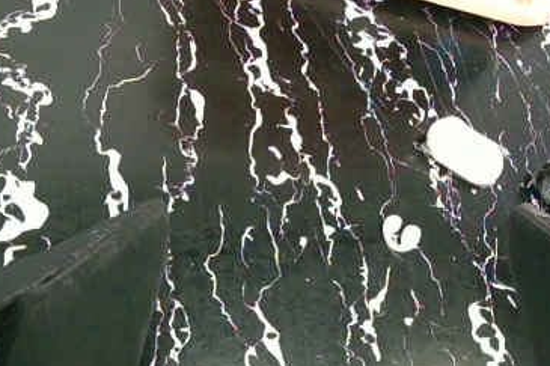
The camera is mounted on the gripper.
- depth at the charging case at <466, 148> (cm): 46.7
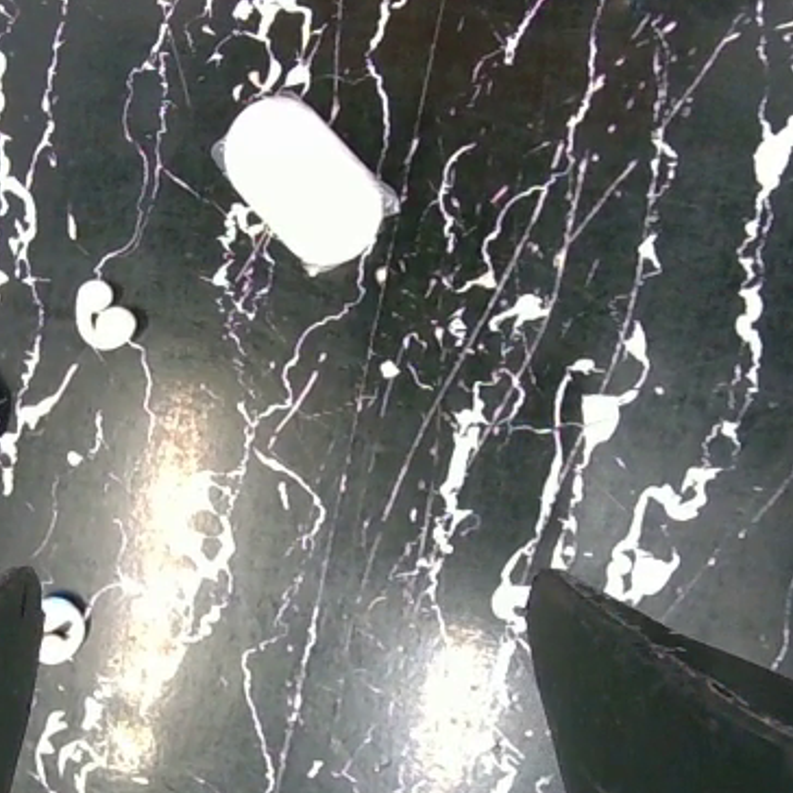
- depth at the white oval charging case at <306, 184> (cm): 30.9
